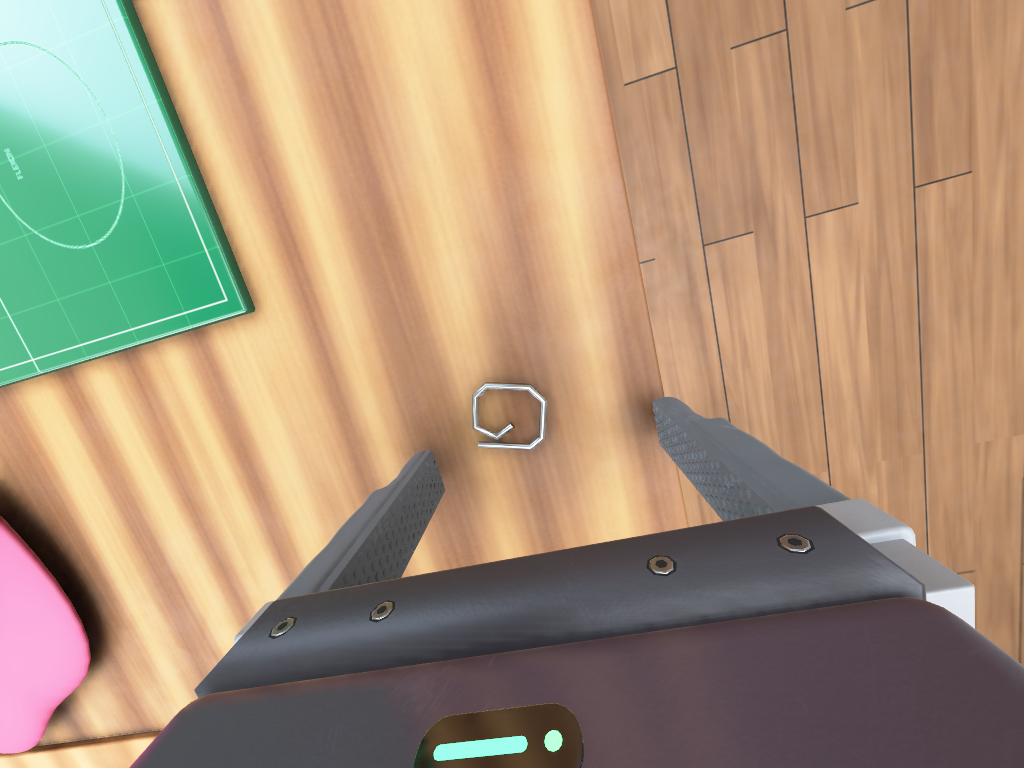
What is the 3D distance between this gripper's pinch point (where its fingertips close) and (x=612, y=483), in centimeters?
4.8

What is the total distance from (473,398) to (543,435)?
0.042m

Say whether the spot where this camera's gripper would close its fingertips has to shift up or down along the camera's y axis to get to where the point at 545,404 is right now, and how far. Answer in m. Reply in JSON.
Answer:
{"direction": "up", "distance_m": 0.021}

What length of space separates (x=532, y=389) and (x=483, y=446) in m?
0.041

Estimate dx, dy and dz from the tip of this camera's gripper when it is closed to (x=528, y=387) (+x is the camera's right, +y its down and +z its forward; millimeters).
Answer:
(-7, -30, 4)

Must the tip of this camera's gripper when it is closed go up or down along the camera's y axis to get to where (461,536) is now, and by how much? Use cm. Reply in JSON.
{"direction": "down", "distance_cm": 5.8}

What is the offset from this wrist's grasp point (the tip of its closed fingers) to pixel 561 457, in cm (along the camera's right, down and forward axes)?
(1.1, 0.8, 1.5)

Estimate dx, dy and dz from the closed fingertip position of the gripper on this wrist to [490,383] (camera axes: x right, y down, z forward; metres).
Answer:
(-0.027, -0.032, 0.006)

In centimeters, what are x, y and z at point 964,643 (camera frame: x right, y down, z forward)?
(4.8, 2.7, 3.9)

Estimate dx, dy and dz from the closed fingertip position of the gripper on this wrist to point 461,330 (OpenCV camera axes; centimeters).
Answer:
(-4.2, -5.9, 0.4)

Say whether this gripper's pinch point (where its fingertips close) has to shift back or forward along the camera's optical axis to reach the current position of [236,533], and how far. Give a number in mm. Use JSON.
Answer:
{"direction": "forward", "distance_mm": 43}

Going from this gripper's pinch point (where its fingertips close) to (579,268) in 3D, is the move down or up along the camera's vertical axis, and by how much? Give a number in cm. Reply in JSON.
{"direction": "up", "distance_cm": 8.7}

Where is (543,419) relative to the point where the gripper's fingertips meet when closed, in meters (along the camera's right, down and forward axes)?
(0.001, -0.013, 0.007)

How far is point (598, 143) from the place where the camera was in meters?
0.162

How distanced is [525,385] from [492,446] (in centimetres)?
3.8

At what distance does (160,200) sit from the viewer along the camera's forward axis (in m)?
0.176

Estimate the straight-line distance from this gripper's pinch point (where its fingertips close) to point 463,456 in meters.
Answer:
0.048

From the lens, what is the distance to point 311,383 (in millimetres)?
199

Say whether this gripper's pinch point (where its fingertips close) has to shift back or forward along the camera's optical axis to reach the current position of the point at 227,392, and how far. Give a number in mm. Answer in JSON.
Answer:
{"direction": "forward", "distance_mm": 22}

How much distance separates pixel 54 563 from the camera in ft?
0.797
